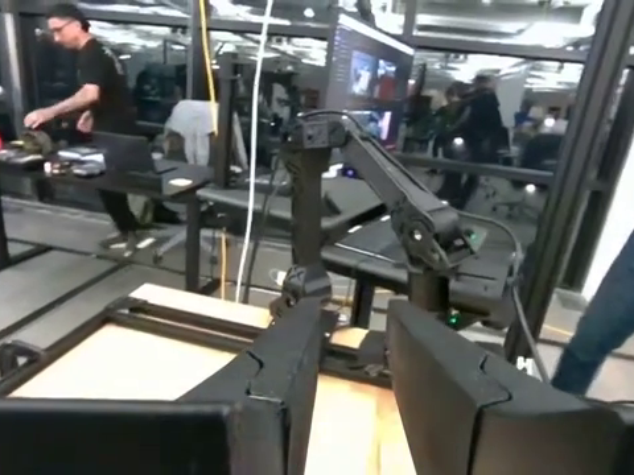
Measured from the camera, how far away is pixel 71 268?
2.990m

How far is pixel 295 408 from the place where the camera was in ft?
0.215

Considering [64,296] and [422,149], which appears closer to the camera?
[64,296]

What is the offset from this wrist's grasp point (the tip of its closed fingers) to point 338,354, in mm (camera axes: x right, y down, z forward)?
(31, 192, 667)

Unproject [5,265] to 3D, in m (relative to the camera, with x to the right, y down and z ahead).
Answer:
(-2.135, 0.195, 2.878)

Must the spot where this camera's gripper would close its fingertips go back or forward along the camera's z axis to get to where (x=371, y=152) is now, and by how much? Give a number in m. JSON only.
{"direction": "forward", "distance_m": 0.480}

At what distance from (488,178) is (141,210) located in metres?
2.786

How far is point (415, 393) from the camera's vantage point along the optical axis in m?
0.084

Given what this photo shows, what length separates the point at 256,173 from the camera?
1.281m

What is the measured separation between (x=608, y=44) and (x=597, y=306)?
1.078 metres

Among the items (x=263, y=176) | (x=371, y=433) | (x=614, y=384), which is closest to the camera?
(x=371, y=433)

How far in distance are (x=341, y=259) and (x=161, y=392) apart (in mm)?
568

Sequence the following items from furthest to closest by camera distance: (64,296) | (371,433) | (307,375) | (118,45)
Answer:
(118,45), (64,296), (371,433), (307,375)

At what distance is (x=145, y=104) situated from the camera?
3.631m

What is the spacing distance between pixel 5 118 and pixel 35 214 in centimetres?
90.5

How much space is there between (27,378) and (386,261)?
2.546ft

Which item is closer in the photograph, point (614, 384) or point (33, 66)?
point (614, 384)

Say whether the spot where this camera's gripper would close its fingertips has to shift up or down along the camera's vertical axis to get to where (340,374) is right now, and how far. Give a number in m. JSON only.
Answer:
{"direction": "down", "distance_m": 0.218}

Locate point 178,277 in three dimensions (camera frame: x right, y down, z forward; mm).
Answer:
(-976, 285, 3008)

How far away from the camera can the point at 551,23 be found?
118.82 inches

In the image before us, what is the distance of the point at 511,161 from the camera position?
3.276 meters

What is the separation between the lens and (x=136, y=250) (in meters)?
3.283

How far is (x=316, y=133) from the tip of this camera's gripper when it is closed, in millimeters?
545

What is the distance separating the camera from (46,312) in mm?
2422

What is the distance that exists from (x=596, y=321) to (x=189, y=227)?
79.36 inches

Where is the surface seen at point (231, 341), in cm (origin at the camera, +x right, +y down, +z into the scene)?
(-16.0, 19.5, 80.1)

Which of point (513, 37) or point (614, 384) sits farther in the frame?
point (513, 37)
